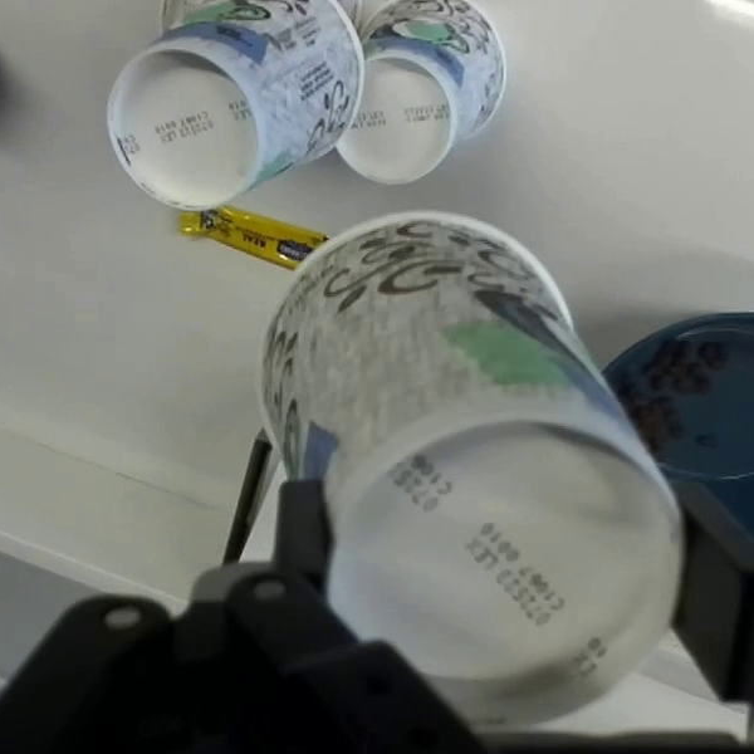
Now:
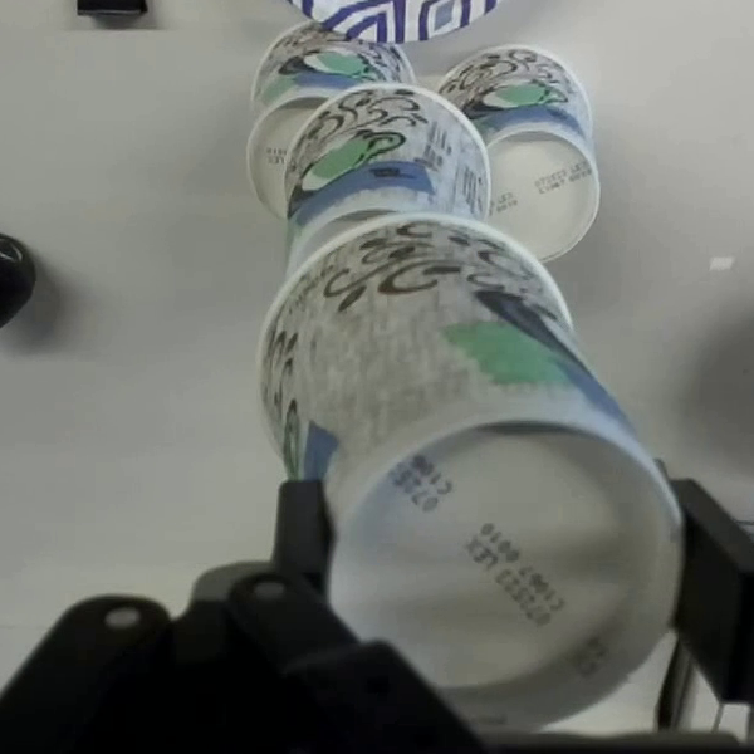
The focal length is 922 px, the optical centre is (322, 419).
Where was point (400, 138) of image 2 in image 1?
[265, 15]
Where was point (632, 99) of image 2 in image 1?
[546, 78]
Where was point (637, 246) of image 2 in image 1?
[518, 216]
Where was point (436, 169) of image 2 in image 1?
[281, 48]
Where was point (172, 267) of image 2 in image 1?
[109, 97]
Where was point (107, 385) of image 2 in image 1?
[26, 189]
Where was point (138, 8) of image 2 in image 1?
out of view
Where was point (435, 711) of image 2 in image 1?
on the gripper
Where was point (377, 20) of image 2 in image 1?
out of view
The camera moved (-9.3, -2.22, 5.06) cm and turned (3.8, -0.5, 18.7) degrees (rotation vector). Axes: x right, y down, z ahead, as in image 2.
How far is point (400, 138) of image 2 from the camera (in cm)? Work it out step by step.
Match in image 1: (265, 15)
Lens distortion: small
With the camera's turn undone = (265, 15) rotated by (-3.8, 0.5, -18.7) degrees = (161, 122)
Disparity in x = 161 - 400 = -239 px
Pixels from centre = 161 - 322 = -161 px
Depth = (focal length * move right - pixels from centre * move ahead) / disparity = (922 * (-9.3) - (-161) * 5.06) / (-239) = (-8574.6 - (-814.66)) / (-239) = -7759.94 / (-239) = 32.5 cm
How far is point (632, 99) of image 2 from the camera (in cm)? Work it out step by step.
Match in image 1: (546, 78)
Lens distortion: small
With the camera's turn undone = (546, 78) rotated by (-3.8, 0.5, -18.7) degrees = (440, 91)
Disparity in x = 440 - 632 = -192 px
Pixels from centre = 440 - 322 = 118 px
Depth = (focal length * move right - pixels from centre * move ahead) / disparity = (922 * (-9.3) - 118 * 5.06) / (-192) = (-8574.6 - 597.08) / (-192) = -9171.68 / (-192) = 47.8 cm
